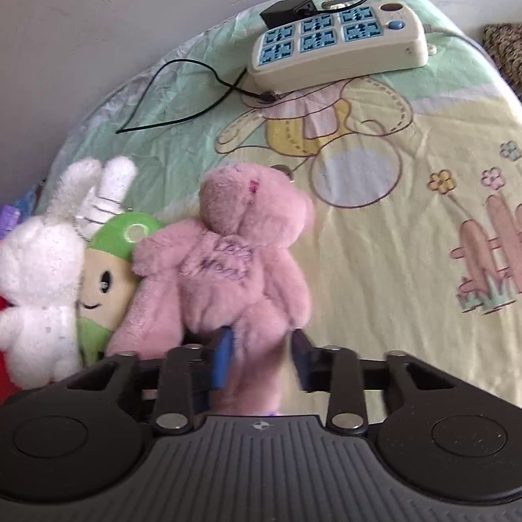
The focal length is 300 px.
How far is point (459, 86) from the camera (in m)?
0.166
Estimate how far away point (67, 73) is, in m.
0.415
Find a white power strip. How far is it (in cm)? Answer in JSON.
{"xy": [338, 44], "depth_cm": 19.3}
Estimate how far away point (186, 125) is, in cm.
30.1
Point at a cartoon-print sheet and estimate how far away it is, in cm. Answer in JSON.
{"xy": [403, 281], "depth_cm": 15.1}
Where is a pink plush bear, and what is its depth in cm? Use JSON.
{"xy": [238, 256], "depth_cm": 15.3}
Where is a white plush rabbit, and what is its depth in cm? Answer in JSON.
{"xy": [41, 289], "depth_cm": 14.7}
